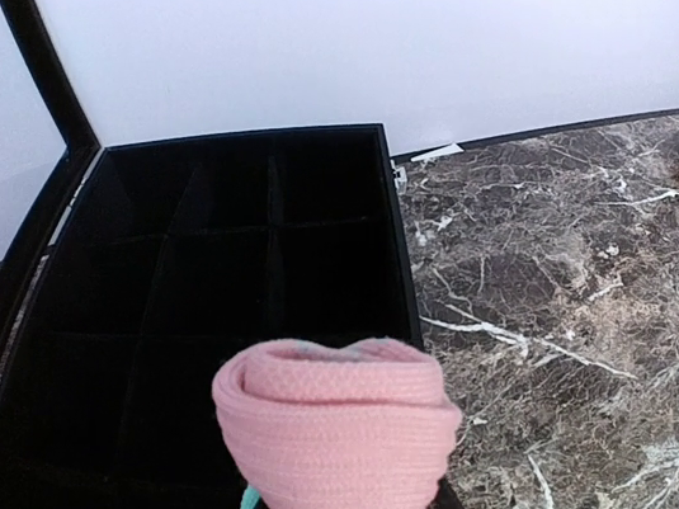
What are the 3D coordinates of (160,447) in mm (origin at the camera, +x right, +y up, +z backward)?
(-96, -103, -205)

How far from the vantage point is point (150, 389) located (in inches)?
8.82

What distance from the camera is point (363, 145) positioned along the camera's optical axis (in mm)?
334

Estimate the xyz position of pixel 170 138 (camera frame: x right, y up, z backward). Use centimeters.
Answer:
(-14.1, 9.5, -33.6)

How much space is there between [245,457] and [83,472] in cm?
18.4

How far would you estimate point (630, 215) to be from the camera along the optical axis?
36.5cm

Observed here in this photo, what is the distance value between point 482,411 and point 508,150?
0.289 metres

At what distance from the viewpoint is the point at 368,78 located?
36.8 cm

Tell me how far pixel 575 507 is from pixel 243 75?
395mm

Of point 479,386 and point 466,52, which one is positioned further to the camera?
point 466,52

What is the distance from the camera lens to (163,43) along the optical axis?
0.290 meters

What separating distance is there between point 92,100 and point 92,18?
0.072 metres

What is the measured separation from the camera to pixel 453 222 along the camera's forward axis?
14.39 inches

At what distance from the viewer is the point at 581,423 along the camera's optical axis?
9.57 inches

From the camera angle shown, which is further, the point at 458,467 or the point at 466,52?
the point at 466,52

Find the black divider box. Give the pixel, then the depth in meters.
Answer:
(207, 257), 0.285 meters

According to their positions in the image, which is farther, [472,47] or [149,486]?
[472,47]

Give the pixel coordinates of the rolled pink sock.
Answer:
(339,447)

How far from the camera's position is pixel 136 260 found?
289 mm
